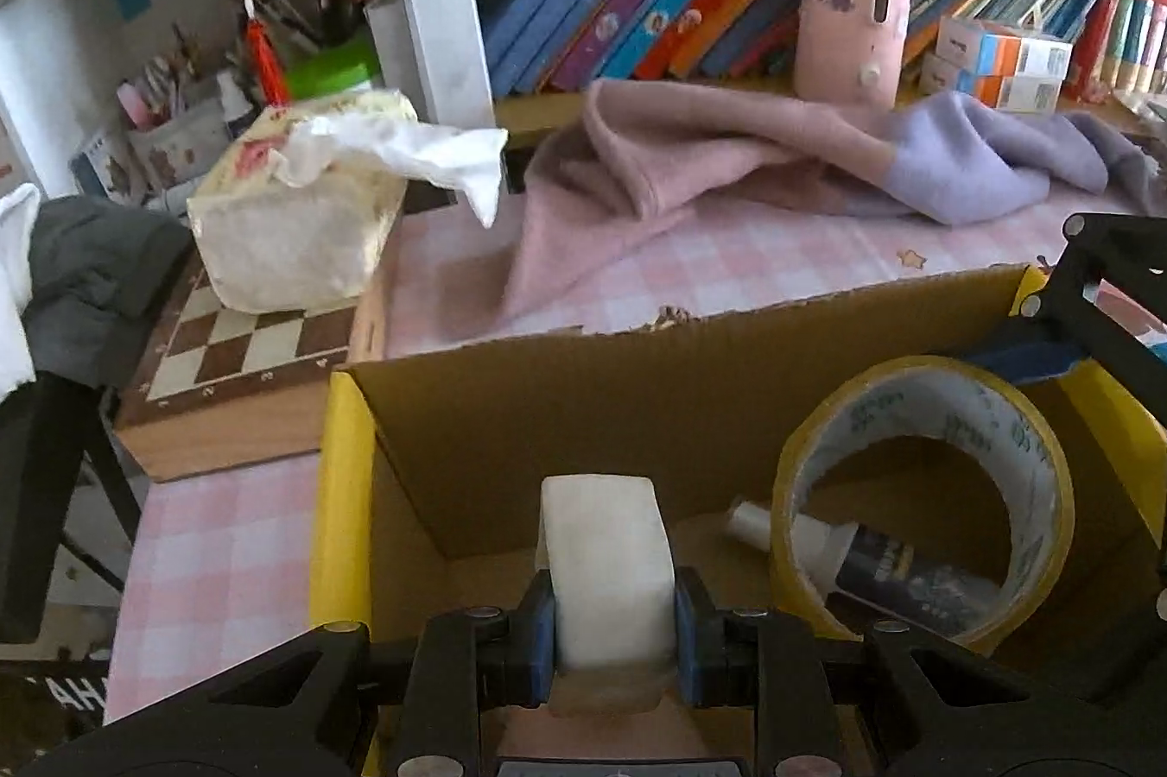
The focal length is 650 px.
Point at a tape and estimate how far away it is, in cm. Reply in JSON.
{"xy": [923, 497], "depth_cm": 26.5}
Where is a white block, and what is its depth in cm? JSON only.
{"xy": [608, 575], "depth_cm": 13.2}
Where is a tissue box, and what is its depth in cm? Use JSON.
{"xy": [301, 212], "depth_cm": 25.3}
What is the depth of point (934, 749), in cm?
5.9
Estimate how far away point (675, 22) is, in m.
0.44
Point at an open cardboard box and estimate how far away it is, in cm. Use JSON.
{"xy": [535, 428], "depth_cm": 20.3}
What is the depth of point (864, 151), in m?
0.36
